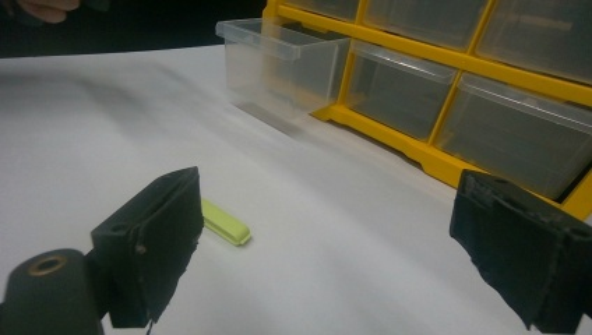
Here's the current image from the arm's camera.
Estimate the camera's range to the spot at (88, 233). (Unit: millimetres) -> about 203 millimetres
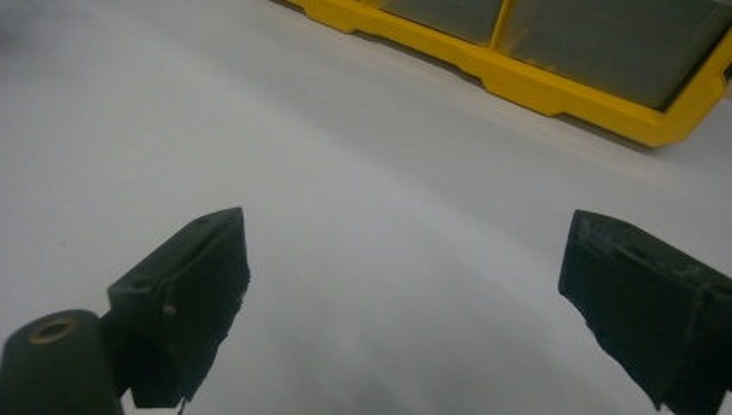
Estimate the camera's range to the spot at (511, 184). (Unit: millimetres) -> about 222 millimetres
